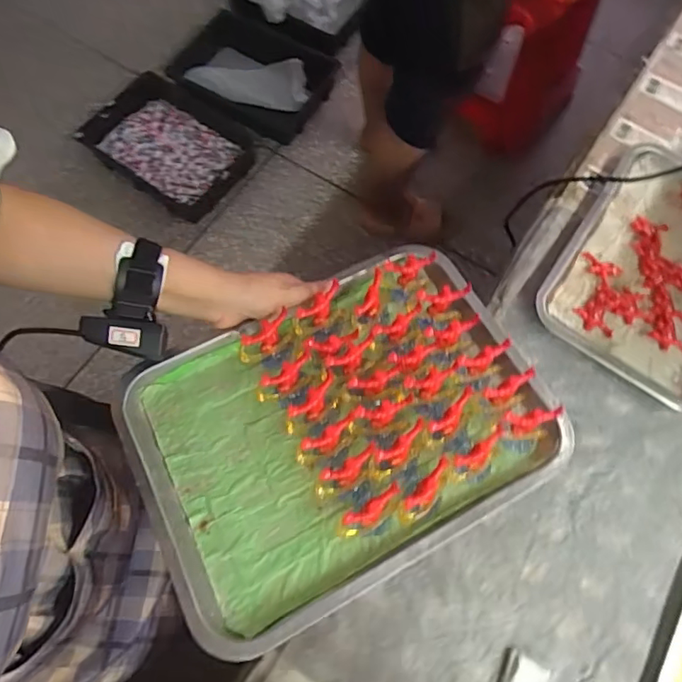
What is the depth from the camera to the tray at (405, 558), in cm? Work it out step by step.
Edges: (163, 553), (499, 323)
Real span parallel to the image plane: about 35.7 cm
Apparent span = sqrt((499 - 163)^2 + (553 - 323)^2) = 407 px
Focal length: about 530 px
Distance = focal length * real span / apparent span = 530 * 35.7 / 407 = 46.5 cm
